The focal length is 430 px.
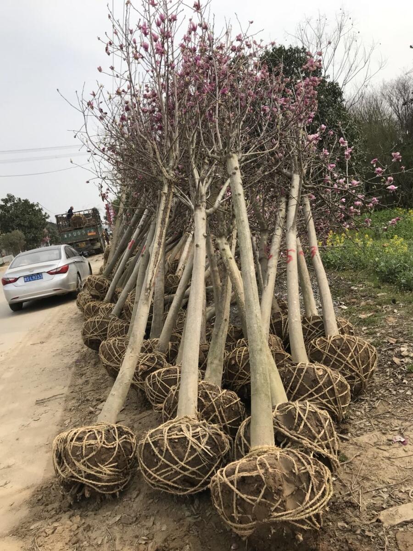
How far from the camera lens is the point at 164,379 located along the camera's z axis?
145 inches

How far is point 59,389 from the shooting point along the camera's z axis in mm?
5293

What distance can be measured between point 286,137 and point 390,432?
328 cm

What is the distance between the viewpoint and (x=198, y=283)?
3.69 metres

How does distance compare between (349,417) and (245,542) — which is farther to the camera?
(349,417)

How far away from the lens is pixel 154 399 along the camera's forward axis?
3.71 metres

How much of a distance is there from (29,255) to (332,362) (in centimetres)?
1014

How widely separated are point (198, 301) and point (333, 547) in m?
1.94

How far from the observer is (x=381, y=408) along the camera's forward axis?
3.50 metres

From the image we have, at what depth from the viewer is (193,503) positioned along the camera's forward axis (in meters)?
2.74

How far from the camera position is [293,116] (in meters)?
4.77

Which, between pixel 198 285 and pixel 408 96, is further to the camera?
pixel 408 96

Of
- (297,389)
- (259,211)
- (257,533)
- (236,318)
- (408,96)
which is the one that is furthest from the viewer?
(408,96)

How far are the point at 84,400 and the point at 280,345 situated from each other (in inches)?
89.8

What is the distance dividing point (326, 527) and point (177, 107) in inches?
151

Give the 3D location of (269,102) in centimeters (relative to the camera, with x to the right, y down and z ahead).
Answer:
(73, -202, 502)

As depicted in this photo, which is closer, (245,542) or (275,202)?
(245,542)

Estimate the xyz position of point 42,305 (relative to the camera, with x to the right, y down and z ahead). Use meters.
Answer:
(-4.52, 0.82, 11.83)

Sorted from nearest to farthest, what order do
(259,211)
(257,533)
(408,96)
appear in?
(257,533) < (259,211) < (408,96)

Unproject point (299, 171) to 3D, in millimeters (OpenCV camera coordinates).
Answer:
(1080, -1197, 4969)

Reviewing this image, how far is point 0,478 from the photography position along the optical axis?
3.54 m

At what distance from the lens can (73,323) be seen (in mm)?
8703

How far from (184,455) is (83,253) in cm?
1444
